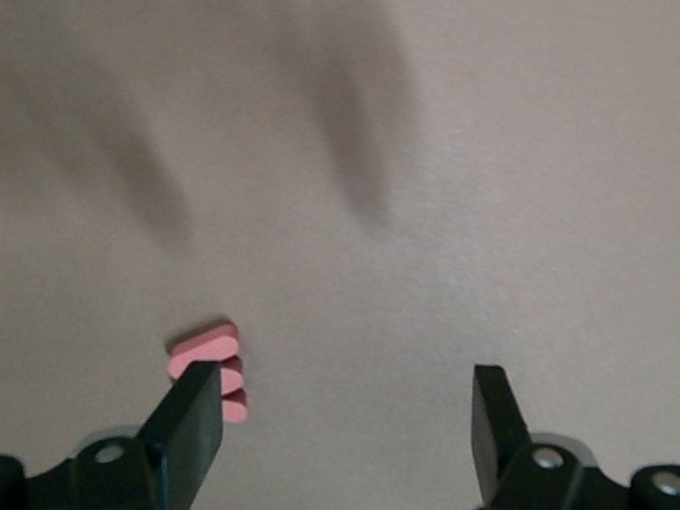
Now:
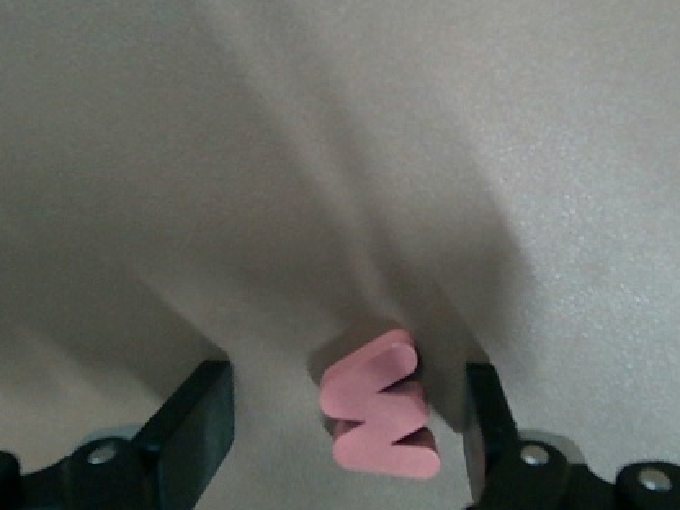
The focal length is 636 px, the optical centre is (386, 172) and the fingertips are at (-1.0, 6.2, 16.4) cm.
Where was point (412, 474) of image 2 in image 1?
[230, 420]
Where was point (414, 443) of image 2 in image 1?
[232, 399]
